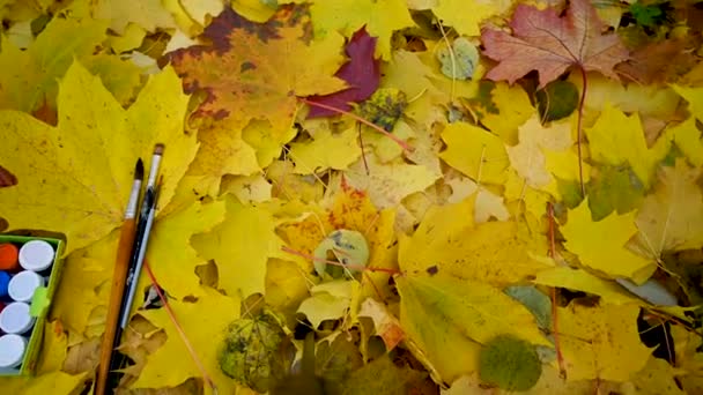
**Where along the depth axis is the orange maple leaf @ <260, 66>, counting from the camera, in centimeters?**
87.5

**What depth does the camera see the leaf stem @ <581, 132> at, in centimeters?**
89.8

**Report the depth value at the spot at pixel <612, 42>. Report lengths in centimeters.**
91.7

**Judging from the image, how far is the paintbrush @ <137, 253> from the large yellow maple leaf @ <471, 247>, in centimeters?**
27.9

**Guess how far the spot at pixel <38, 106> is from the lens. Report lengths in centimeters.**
86.1

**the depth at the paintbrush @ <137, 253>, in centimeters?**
82.7

